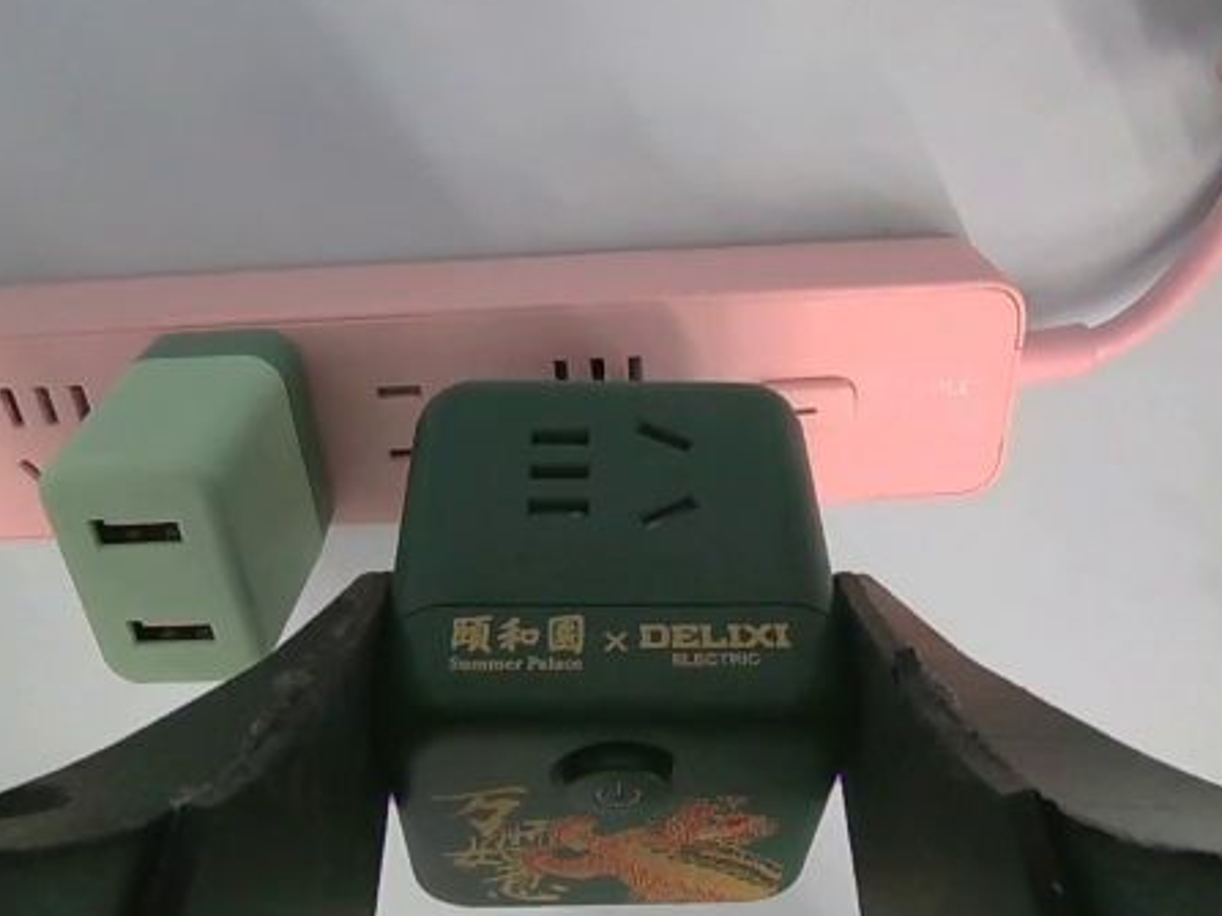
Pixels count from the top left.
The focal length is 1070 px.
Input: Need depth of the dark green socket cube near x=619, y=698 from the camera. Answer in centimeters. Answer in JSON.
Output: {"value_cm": 12.1}
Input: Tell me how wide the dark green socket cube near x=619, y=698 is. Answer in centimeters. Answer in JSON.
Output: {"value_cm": 5.1}
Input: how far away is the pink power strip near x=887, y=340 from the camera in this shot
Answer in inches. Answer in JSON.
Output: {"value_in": 7.7}
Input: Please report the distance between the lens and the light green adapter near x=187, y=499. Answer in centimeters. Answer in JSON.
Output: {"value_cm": 16.0}
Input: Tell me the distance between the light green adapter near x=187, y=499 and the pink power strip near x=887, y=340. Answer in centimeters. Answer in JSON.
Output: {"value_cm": 12.2}
